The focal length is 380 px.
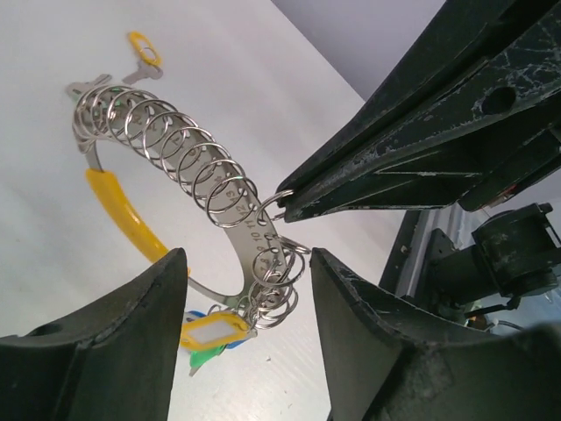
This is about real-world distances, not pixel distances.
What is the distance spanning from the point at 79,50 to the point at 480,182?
1.163 feet

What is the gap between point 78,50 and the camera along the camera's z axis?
34.2 centimetres

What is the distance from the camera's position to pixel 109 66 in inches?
13.98

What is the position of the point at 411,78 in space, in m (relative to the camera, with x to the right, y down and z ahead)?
(0.044, -0.044, 0.130)

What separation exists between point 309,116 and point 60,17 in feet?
1.057

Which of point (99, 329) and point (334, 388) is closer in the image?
point (99, 329)

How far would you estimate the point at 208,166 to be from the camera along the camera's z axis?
0.149 meters

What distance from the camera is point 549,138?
13.6 centimetres

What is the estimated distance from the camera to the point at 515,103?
0.116 meters

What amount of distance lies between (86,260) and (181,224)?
0.084 m

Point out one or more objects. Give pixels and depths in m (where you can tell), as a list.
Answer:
- yellow-headed key [141,48]: 0.393 m
- keyring [129,210]

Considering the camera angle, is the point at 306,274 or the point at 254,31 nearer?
the point at 306,274

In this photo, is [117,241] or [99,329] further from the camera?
[117,241]

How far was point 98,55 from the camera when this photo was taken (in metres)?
0.354

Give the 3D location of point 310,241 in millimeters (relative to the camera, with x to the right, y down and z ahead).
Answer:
(31, 33, 407)

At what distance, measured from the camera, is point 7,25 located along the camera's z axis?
30.7cm

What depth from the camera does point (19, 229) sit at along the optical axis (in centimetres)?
23.5

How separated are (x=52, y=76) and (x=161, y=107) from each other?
0.234m
